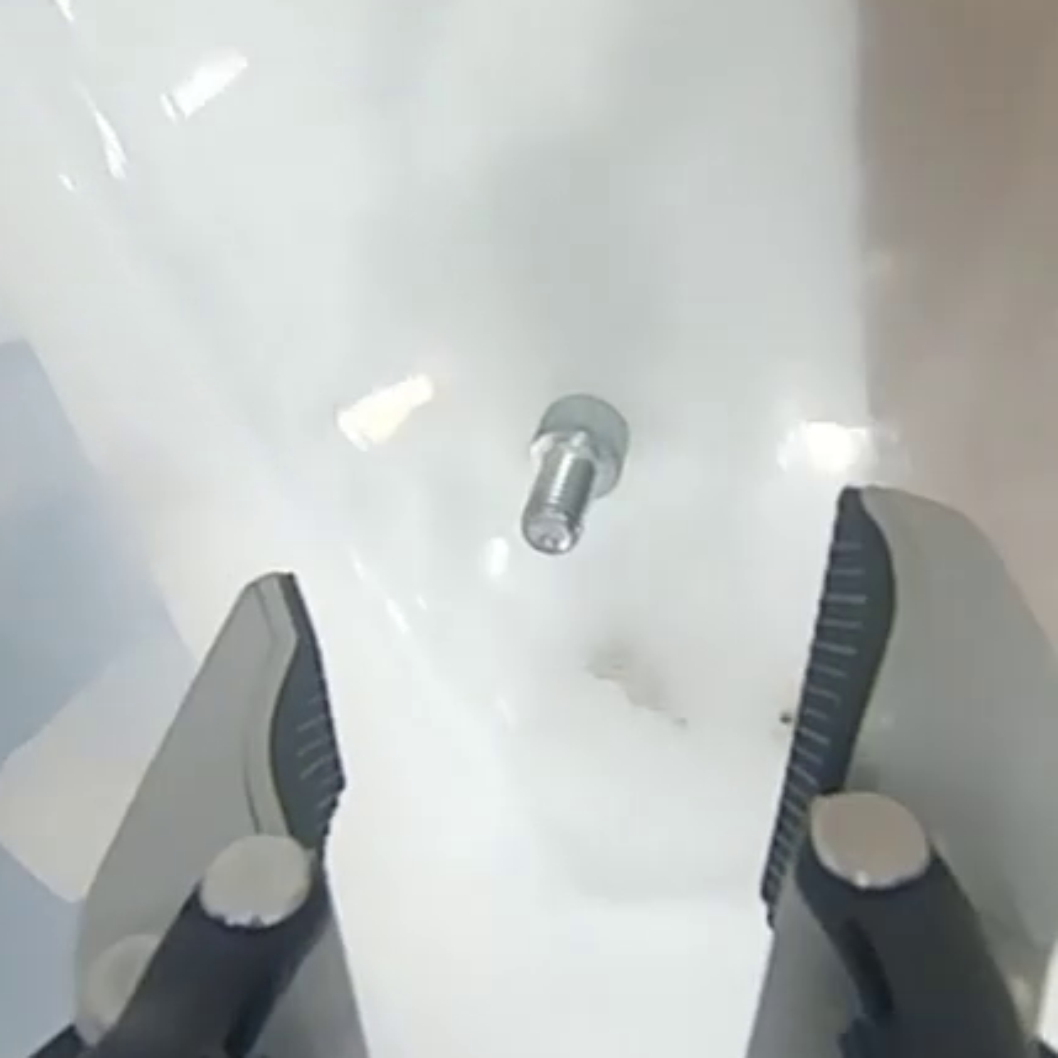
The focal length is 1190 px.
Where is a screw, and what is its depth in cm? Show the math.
Position in the image: (583, 445)
Edges: (556, 552), (590, 398)
Size in the image = √((590 - 556)² + (552 - 398)²) = 158 px
True size ≈ 2.2 cm
Distance = focal length · true size / size in the image = 1190 · 2.2 / 158 = 16.6 cm
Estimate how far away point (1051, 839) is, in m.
0.09
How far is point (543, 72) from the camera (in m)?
0.13
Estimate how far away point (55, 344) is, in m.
0.16
